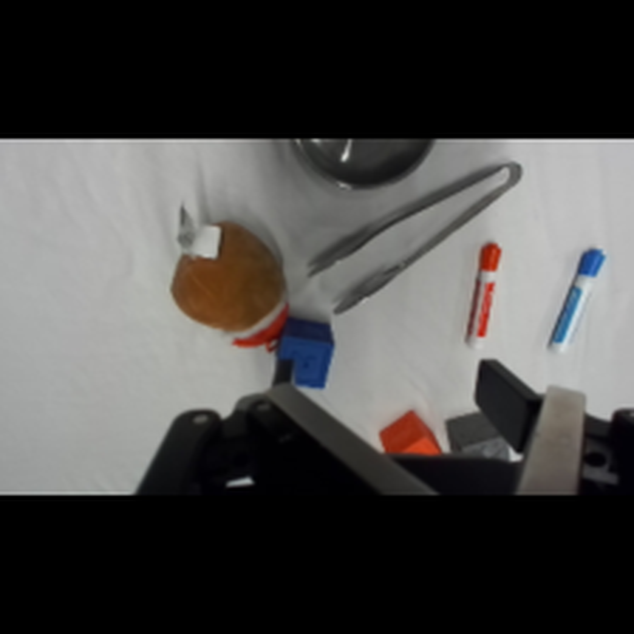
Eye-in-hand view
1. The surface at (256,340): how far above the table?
It's 1.2 inches up.
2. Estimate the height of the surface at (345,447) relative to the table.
Its height is 12.2 inches.
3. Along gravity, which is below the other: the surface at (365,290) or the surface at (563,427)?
The surface at (365,290) is lower.
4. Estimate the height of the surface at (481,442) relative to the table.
Its height is 1.6 inches.
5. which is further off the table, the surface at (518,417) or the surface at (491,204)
It's the surface at (518,417).
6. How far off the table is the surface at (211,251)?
It's 2.9 inches up.
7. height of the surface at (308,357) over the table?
Its height is 1.7 inches.
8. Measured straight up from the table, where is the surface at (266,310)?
It's 2.2 inches up.
